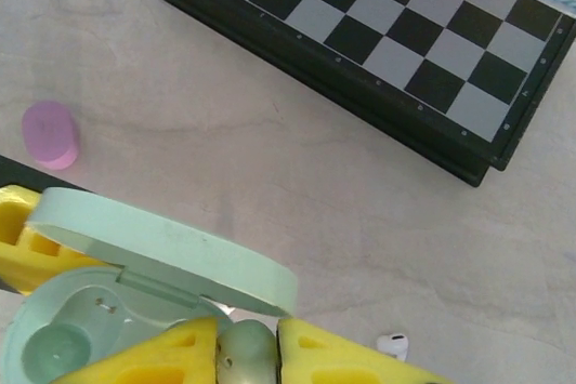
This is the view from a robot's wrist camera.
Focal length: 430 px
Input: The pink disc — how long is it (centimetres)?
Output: close to 6.0 cm
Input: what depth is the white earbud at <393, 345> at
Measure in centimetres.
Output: Looks like 31.2 cm.
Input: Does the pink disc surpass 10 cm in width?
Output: No
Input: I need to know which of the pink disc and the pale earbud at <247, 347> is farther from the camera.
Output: The pink disc is the farther one.
